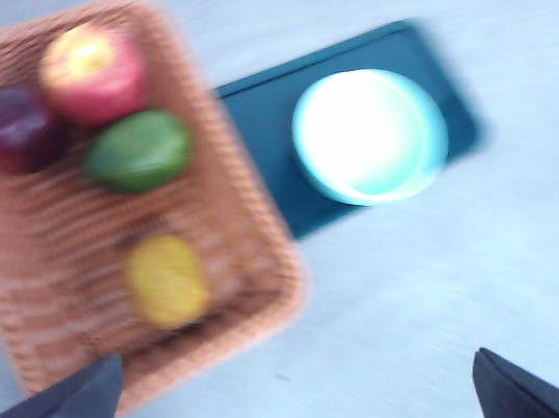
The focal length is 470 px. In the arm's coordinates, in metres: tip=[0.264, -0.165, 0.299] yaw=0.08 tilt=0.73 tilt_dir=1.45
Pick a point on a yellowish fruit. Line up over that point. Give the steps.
Yellowish fruit: at (168, 279)
Where the gripper would land: (241, 408)
Gap right in the picture ≈ -0.058 m
Gap up in the picture ≈ 0.084 m
Picture right, in the arm's axes = (cos(yaw), sin(yaw)) = (cos(0.08), sin(0.08)) = (0.997, 0.080)
Picture up, in the arm's axes = (-sin(yaw), cos(yaw)) = (-0.080, 0.997)
Move = gap right × picture right + gap up × picture up = -0.058 × (0.997, 0.080) + 0.084 × (-0.080, 0.997) = (-0.065, 0.079) m
Target = tip + move = (0.264, -0.165) + (-0.065, 0.079) = (0.199, -0.086) m
Distance to move = √((-0.065)² + 0.079²) = 0.102 m
Lined up already (within 0.02 m)? 0.102 ≥ 0.02, so no
